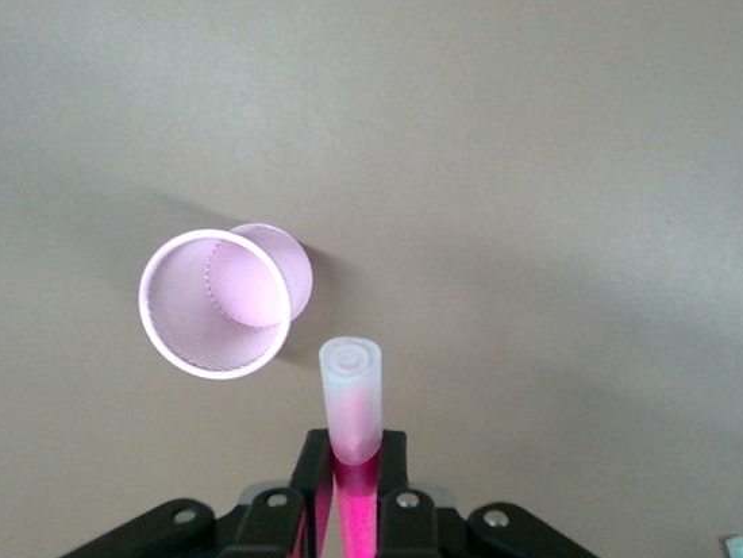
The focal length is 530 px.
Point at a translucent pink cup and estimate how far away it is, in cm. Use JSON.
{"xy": [223, 293], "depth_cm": 39.7}
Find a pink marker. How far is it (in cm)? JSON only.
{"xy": [349, 360], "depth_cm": 13.7}
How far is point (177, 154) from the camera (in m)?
0.383
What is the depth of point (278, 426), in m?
0.422
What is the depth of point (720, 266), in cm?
38.3
